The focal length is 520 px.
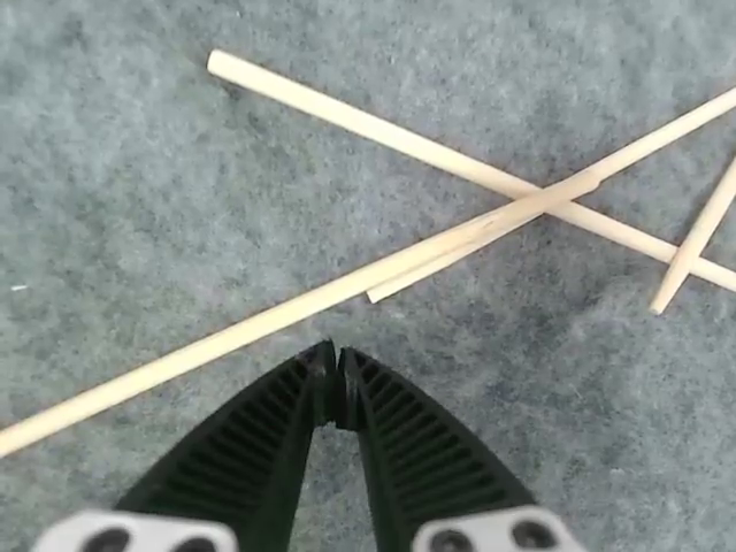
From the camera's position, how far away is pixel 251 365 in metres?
0.138

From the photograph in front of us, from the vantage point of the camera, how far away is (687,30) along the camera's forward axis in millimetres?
165

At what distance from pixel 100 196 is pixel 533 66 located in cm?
12.4

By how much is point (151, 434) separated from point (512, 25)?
15.0 centimetres

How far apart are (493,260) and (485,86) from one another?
0.050 metres

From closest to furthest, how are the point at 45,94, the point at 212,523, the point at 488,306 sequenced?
the point at 212,523 → the point at 45,94 → the point at 488,306

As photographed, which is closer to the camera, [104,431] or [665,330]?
[104,431]

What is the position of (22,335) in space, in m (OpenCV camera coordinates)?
(-0.085, 0.014, 0.124)

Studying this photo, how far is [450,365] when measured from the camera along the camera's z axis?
0.151 meters

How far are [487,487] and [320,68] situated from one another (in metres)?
0.110

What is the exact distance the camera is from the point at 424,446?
3.68 inches

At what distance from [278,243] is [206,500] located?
7.2 centimetres

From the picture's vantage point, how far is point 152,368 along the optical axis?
131mm

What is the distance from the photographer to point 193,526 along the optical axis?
0.229 feet

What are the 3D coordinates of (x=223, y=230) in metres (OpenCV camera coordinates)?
(-0.040, -0.012, 0.134)

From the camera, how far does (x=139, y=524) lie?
6.9 cm

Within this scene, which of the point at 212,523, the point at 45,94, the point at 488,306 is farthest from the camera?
the point at 488,306

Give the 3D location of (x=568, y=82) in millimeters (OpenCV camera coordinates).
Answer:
(57, -59, 157)

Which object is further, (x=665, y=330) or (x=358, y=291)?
(x=665, y=330)

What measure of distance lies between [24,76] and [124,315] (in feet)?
0.198

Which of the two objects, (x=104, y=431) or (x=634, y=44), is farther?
(x=634, y=44)

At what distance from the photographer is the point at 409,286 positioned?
0.484 ft

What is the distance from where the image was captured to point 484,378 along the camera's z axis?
15.4 centimetres
